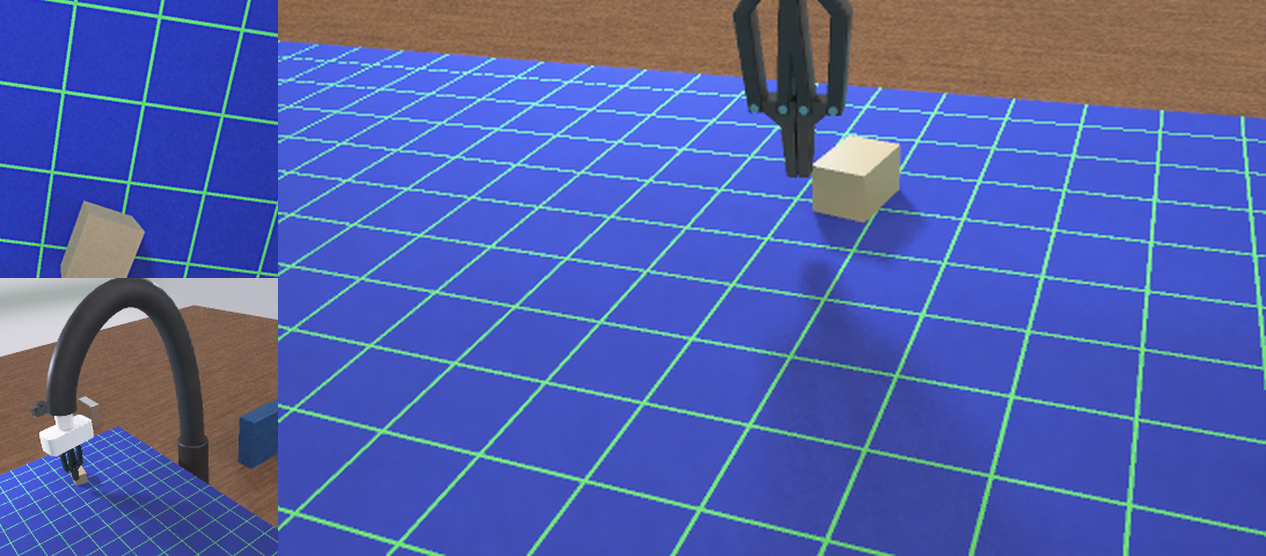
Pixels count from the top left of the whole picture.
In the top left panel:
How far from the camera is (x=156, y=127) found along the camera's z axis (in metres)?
0.195

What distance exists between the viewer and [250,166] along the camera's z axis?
212 mm

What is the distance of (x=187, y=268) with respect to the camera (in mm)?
206

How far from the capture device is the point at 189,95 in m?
0.199
